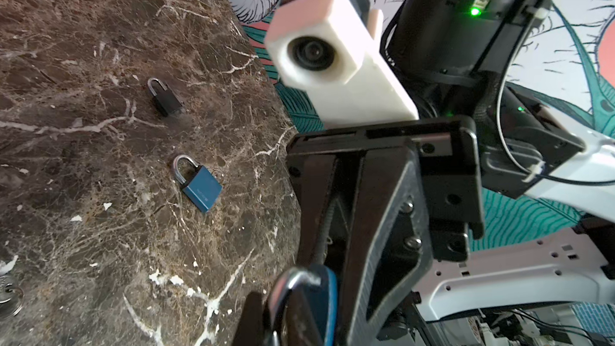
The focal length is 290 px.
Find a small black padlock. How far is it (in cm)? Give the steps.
Position in the image: (165, 100)
Edge pixels: (148, 79), (174, 113)
Apparent size = √((174 − 148)² + (113 − 79)²) = 43 px
True size ≈ 5.6 cm
Depth = focal length × true size / apparent size = 290 × 5.6 / 43 = 37.8 cm
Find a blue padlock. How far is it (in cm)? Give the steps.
Position in the image: (202, 189)
Edge pixels: (175, 158), (214, 202)
Apparent size = √((214 − 175)² + (202 − 158)²) = 59 px
True size ≈ 7.2 cm
Depth = focal length × true size / apparent size = 290 × 7.2 / 59 = 35.4 cm
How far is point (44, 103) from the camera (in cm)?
27.7
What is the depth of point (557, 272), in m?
0.315
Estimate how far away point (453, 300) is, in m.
0.354
